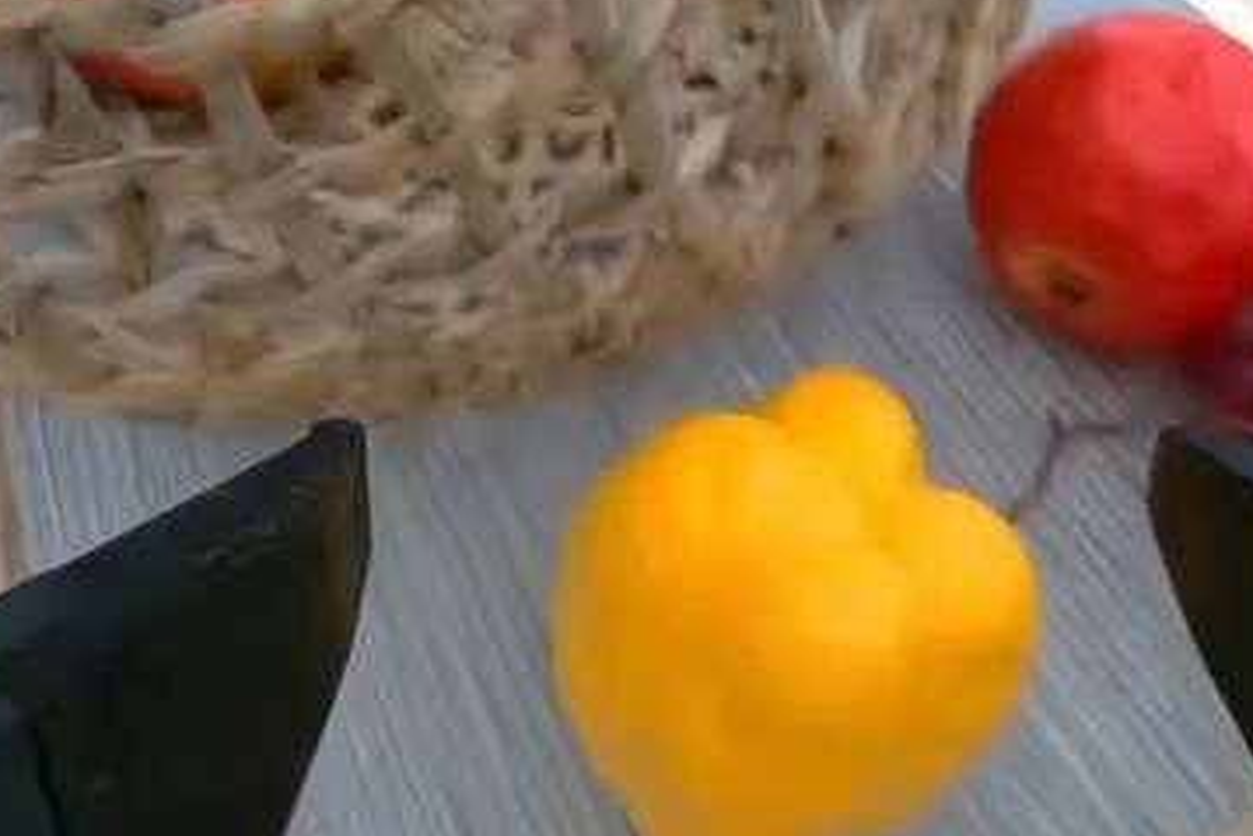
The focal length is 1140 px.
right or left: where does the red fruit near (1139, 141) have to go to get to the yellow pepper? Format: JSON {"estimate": "left"}
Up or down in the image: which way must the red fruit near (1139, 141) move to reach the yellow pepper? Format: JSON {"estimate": "down"}
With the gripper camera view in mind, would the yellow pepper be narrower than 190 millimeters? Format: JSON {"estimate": true}
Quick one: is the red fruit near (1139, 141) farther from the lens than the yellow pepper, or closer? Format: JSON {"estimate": "farther"}
